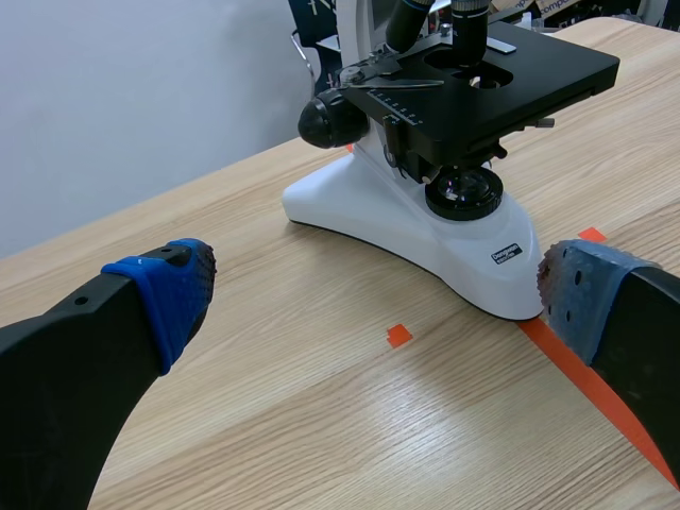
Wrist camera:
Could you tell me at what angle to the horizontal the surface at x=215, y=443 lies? 0°
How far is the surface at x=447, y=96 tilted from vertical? 88°
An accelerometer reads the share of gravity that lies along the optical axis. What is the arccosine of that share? 45°
